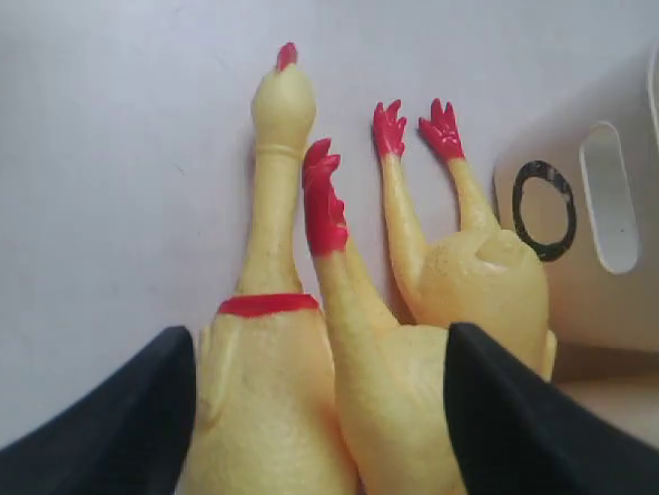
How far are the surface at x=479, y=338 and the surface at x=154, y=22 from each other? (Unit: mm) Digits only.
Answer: 316
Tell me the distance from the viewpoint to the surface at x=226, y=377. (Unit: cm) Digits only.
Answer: 26.8
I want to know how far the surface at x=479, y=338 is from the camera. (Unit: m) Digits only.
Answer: 0.109
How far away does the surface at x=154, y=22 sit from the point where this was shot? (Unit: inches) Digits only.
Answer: 13.5
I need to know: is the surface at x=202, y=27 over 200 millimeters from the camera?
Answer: Yes.
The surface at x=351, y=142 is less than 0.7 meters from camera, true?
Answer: Yes.
